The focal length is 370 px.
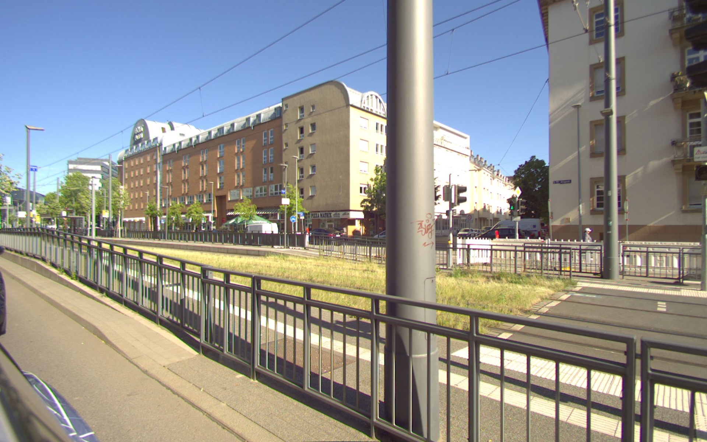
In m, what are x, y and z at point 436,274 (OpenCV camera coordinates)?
(2.89, 1.73, 11.96)

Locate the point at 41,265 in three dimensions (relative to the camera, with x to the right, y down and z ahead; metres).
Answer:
(-8.40, 1.22, 10.06)

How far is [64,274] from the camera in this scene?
8.76 meters

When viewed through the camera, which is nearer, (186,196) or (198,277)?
(198,277)

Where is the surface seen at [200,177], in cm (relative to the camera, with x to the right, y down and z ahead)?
(-2837, -785, 7074)

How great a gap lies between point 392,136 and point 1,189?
31.5 metres

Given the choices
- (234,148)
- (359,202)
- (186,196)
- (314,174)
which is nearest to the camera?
(359,202)

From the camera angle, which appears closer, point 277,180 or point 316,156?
point 316,156

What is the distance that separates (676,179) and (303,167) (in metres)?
38.7

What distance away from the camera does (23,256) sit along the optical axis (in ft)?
41.4

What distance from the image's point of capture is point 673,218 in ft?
60.6

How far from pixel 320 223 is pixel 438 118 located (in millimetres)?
47230

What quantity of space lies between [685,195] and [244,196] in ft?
178

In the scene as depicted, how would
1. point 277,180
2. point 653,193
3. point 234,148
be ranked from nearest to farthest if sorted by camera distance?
point 653,193 < point 277,180 < point 234,148

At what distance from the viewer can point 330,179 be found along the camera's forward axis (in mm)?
46111

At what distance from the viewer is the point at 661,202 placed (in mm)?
18768

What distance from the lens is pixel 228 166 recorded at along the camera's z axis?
210 feet

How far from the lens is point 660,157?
61.7 feet

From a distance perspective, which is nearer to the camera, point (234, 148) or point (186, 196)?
point (234, 148)

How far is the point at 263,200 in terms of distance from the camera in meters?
56.7

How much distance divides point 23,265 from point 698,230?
28307 mm

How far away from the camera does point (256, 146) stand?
58.2 metres

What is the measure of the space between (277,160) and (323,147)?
10586 millimetres
